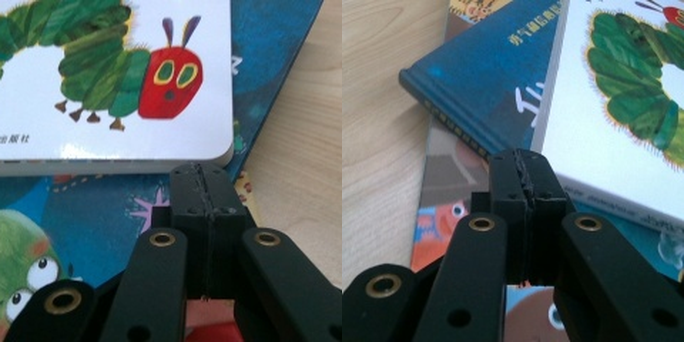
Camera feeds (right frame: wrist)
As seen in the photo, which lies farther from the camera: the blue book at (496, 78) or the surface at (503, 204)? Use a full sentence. For the blue book at (496, 78) versus the surface at (503, 204), the deeper object is the blue book at (496, 78).
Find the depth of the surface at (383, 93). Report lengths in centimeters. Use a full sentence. Looking through the camera, the surface at (383, 93) is about 16.3 centimeters away.
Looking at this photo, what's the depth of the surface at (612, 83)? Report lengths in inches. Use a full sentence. The surface at (612, 83) is at a depth of 6.3 inches.
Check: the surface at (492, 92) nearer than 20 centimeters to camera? Yep
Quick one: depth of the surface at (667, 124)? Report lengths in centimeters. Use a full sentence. From the lens, the surface at (667, 124) is about 16.0 centimeters away.
